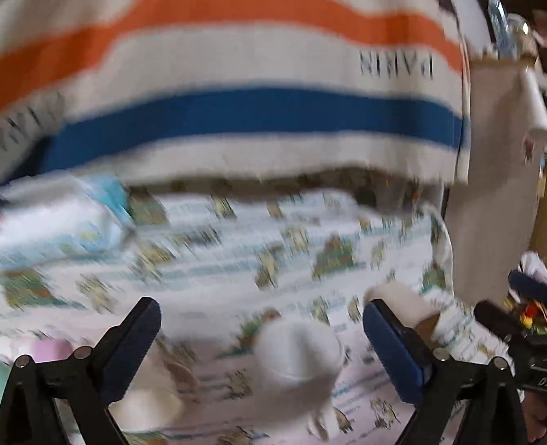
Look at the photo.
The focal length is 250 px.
sensor-to-spot at [156, 310] distance - 104 mm
the spot at [187, 172] z distance from camera - 290 mm
the spot at [343, 182] depth (from camera) - 496 mm
camera range to the spot at [342, 337] - 329 mm
the spot at [297, 291] depth (from camera) - 325 mm
the spot at [411, 341] depth (from camera) - 72 mm
the spot at [72, 96] z distance from camera - 196 mm
distance from the spot at [343, 182] to the spot at [342, 337] - 303 mm
